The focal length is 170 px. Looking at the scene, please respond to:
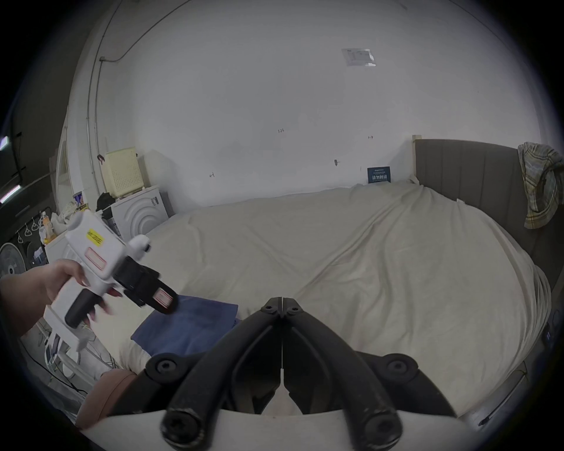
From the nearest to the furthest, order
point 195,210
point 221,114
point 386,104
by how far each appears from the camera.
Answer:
point 386,104
point 221,114
point 195,210

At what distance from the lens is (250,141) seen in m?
1.114

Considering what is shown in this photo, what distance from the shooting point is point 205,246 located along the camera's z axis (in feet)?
2.046

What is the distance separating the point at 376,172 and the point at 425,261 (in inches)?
36.18

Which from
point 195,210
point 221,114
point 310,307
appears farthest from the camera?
point 195,210

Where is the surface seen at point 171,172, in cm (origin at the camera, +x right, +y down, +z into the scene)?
(-107.1, -52.3, 134.8)

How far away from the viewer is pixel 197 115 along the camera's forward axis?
3.537 ft

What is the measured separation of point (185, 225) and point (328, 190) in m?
0.954

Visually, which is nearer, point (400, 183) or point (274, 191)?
point (400, 183)

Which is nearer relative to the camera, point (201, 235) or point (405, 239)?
point (405, 239)

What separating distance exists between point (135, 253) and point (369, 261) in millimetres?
486

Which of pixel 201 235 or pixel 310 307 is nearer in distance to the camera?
pixel 310 307

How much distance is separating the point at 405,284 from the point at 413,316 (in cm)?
8.3

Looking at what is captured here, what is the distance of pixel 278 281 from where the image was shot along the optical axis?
15.29 inches

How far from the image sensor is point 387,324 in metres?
0.220

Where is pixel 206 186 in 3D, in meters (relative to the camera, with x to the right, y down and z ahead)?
(-0.660, -0.346, 1.340)

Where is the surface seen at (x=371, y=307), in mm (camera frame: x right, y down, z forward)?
(170, 155, 263)

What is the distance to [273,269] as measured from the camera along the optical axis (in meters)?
0.429

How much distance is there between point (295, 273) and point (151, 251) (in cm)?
77.7

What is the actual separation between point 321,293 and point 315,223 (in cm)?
34.3

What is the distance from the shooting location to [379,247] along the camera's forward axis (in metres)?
0.402

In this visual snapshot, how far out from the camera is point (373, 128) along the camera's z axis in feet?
2.969

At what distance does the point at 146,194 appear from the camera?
1163 mm
